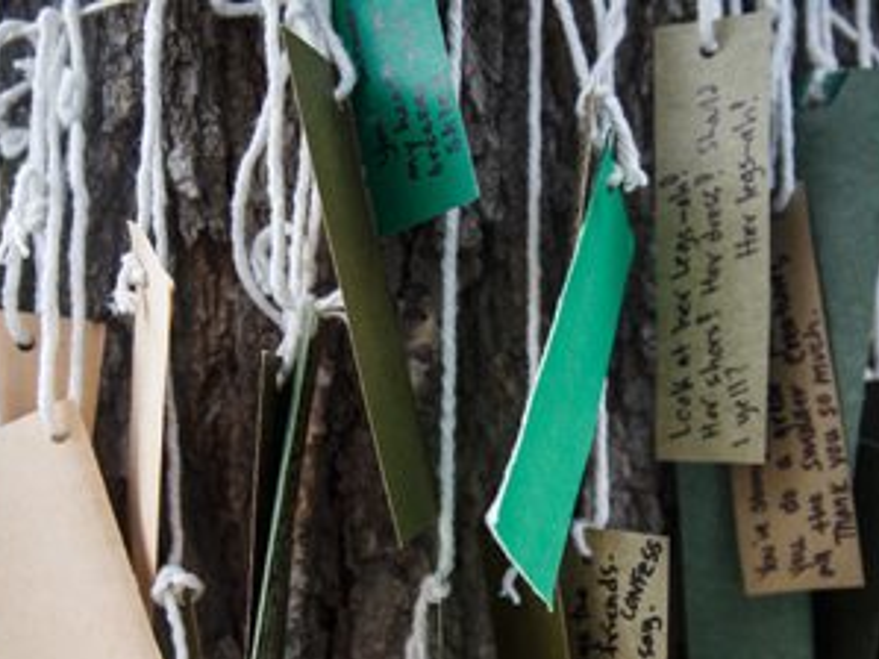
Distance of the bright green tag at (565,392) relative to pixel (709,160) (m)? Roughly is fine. Roughly 0.09 metres.
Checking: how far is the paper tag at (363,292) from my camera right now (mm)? Roughly 328 millimetres.
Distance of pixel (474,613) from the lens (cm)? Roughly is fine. Roughly 40 centimetres.
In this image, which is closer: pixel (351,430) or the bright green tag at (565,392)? The bright green tag at (565,392).
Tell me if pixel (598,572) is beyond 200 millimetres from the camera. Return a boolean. True
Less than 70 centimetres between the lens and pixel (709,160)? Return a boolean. True
